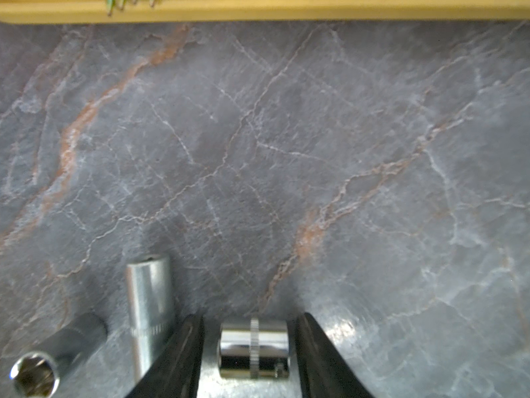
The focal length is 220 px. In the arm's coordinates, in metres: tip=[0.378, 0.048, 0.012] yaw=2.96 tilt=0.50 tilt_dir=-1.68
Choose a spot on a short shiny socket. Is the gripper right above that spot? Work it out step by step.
Short shiny socket: pixel (254, 347)
Where the gripper would land: (250, 325)
Offset right in the image: about 0.002 m
Offset up in the image: about -0.002 m
Image right, in the arm's axes = (cos(yaw), sin(yaw)) = (cos(2.96), sin(2.96)) = (-0.984, 0.181)
Image up, in the arm's axes = (-sin(yaw), cos(yaw)) = (-0.181, -0.984)
Move = offset right * image right + offset up * image up = 0.002 * (-0.984, 0.181) + (-0.002) * (-0.181, -0.984) = (-0.002, 0.002) m
Target = tip + move = (0.378, 0.048) + (-0.002, 0.002) = (0.376, 0.050) m
Length of the move = sqrt((-0.002)^2 + 0.002^2) = 0.003 m
Lined up (within 0.02 m)? 0.003 < 0.02, so yes
